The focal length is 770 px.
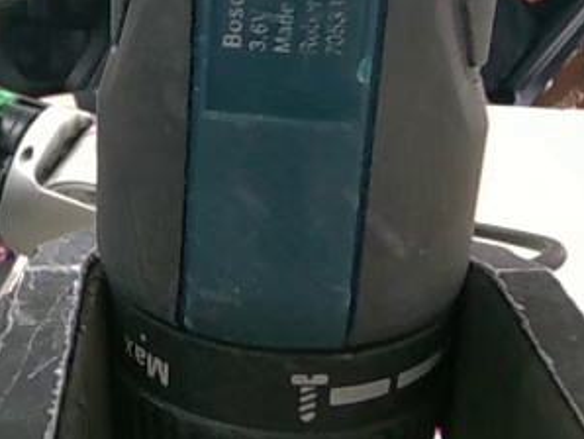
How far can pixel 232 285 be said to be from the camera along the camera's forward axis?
67 mm

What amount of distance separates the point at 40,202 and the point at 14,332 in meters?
0.187

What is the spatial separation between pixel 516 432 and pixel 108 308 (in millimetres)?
40

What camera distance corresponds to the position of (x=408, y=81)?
0.063 meters

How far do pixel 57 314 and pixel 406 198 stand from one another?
0.033m

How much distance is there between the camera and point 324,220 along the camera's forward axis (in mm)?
65

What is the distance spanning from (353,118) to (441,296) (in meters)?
0.021

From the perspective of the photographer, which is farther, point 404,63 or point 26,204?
point 26,204

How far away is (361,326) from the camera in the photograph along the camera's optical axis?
7.0cm

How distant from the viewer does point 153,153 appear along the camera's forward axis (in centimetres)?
6.6

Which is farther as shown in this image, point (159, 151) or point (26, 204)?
point (26, 204)

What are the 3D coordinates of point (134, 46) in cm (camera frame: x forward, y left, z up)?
(6.5, 1.4, 1.5)

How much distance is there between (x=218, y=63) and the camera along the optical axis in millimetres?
62

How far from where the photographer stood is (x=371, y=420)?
0.075 m

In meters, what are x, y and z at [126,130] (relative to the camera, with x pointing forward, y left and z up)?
(0.067, 0.015, 0.008)

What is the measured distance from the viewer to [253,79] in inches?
2.45

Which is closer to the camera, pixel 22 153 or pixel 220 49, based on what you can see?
pixel 220 49

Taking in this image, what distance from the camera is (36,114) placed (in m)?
0.253

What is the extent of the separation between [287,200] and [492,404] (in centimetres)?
2.8

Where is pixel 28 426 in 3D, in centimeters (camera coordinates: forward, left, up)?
(5.8, 2.0, -1.6)
